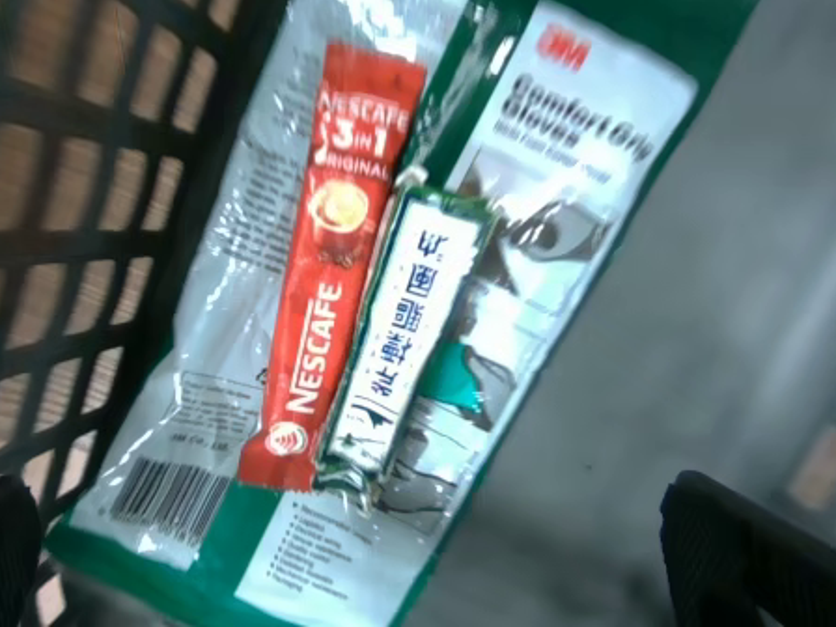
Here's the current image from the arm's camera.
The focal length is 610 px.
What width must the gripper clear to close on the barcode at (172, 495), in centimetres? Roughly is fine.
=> 4 centimetres
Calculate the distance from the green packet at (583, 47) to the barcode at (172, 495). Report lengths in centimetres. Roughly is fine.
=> 21 centimetres
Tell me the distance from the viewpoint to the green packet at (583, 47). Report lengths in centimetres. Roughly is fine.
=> 19 centimetres
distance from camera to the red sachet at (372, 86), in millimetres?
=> 195 millimetres
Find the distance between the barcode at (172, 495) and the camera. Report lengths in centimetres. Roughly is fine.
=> 23 centimetres
